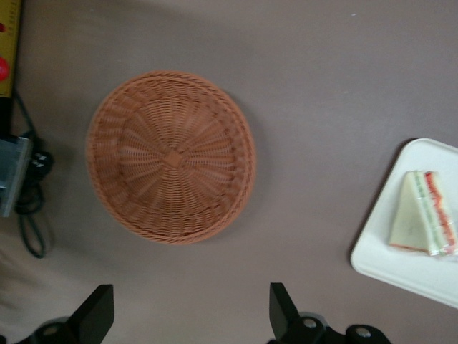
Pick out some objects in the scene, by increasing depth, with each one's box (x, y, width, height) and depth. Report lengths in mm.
sandwich: [389, 171, 69, 84]; 437 mm
brown wicker basket: [87, 71, 168, 173]; 508 mm
white tray: [351, 138, 107, 170]; 515 mm

